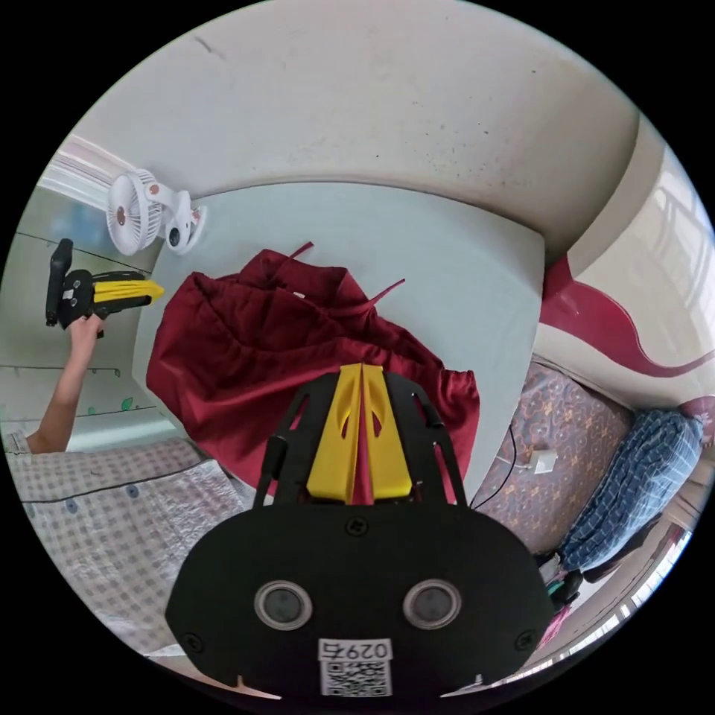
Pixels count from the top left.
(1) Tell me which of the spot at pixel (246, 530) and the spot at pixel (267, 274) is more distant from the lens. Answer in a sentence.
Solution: The spot at pixel (267, 274) sits farther back.
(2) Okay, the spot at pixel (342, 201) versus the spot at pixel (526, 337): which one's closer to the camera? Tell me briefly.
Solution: Going with the spot at pixel (526, 337).
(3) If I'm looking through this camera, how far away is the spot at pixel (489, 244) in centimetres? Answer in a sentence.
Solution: The camera is 25.0 cm from the spot at pixel (489, 244).
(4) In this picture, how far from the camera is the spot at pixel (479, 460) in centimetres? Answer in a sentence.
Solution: I'd estimate 26.2 cm.
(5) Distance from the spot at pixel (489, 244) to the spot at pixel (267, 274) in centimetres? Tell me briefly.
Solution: Roughly 34.9 cm.
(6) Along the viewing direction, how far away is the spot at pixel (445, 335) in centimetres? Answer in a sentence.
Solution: I'd estimate 27.0 cm.
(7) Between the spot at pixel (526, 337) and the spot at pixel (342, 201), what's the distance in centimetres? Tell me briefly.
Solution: About 36.6 cm apart.
